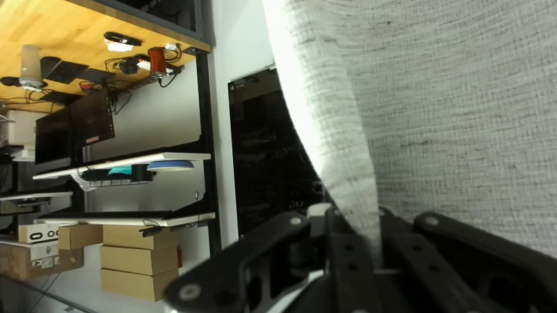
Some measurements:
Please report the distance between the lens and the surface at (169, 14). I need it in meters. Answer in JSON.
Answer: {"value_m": 2.14}
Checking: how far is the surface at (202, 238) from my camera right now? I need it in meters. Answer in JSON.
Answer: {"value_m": 1.98}
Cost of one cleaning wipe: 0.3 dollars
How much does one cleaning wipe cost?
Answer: One cleaning wipe costs 0.3 dollars.
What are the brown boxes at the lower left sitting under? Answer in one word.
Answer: Shelf
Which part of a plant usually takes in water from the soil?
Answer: The roots
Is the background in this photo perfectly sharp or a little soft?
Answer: A little soft
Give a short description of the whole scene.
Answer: A black gripper at the bottom edge is up against a large piece of pale grey fabric that fills the right side of the view. On the left is a workspace with a wooden surface holding small items and cables, a dark screen, white shelves and cardboard boxes.
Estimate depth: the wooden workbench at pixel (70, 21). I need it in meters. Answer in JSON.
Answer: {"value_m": 1.52}
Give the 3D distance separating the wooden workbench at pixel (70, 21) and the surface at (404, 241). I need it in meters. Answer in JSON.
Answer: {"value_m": 1.89}
